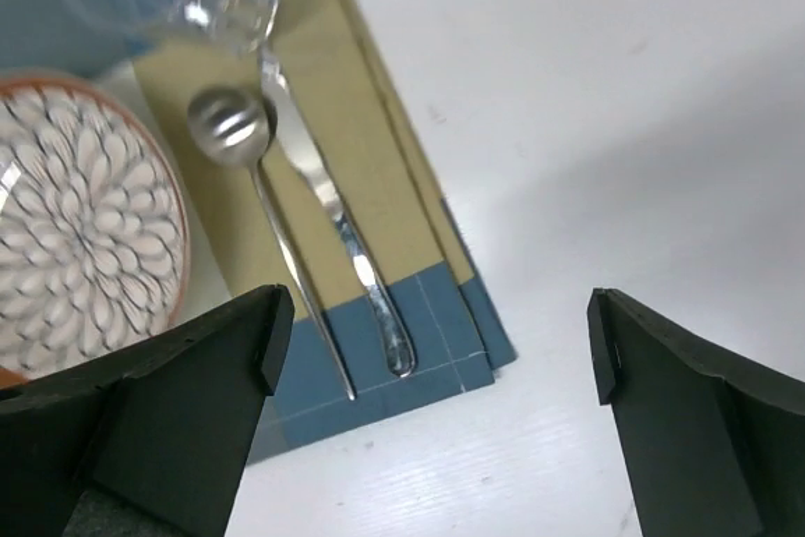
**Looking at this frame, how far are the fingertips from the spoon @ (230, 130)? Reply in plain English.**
Around 9.2 inches to the spoon @ (230, 130).

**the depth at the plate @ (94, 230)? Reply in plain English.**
Close to 14.1 inches.

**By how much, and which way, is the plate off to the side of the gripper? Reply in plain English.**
Just about 9.3 inches left.

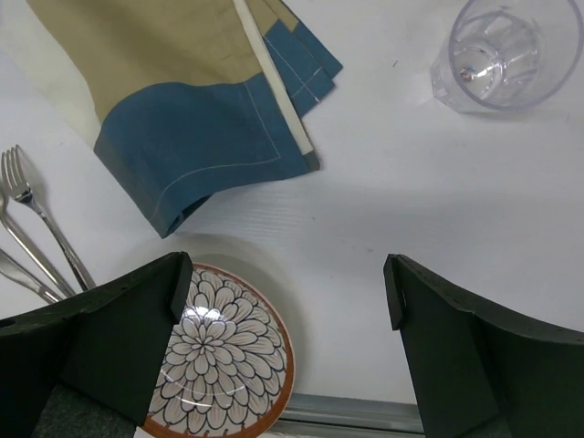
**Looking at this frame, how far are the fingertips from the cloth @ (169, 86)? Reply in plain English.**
Around 8.8 inches to the cloth @ (169, 86).

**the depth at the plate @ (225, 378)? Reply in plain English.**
Close to 15.2 inches.

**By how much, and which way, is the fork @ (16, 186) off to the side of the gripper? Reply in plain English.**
Just about 11.8 inches left.

